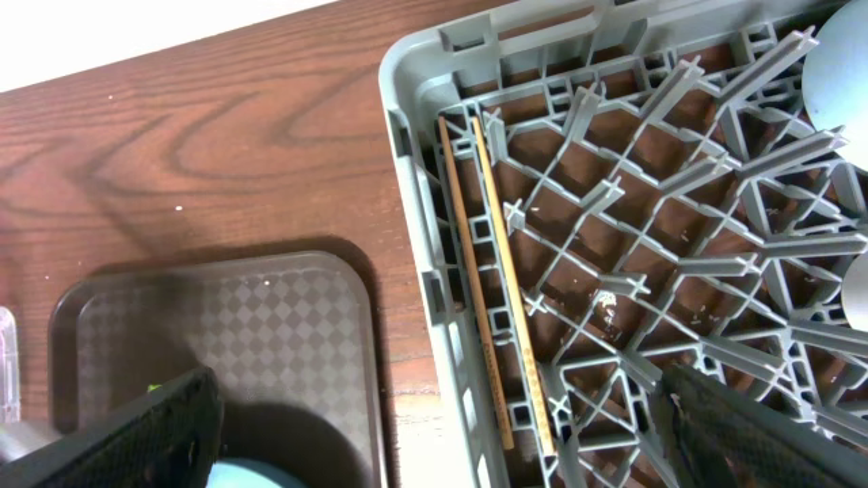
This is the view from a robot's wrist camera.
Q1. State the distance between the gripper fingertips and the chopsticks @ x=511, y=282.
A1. 22 centimetres

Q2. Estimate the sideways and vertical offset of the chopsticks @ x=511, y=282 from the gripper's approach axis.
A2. 6 centimetres to the right and 8 centimetres down

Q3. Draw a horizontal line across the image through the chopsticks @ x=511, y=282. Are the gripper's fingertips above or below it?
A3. below

